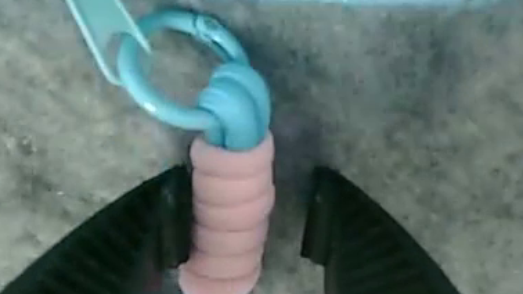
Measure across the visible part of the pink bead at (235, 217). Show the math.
Real span: about 1.4 cm
Edge pixels: (193, 214), (269, 220)
Span in pixels = sqrt((269 - 193)^2 + (220 - 214)^2) = 76 px
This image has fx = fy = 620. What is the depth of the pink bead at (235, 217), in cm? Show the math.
Distance from the camera = focal length * real span / span in pixels = 620 * 1.4 / 76 = 11.4 cm
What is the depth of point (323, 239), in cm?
11.1
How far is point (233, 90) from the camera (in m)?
0.107
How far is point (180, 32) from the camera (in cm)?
11.3
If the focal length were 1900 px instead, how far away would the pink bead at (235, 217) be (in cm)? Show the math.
Distance from the camera = focal length * real span / span in pixels = 1900 * 1.4 / 76 = 35.0 cm
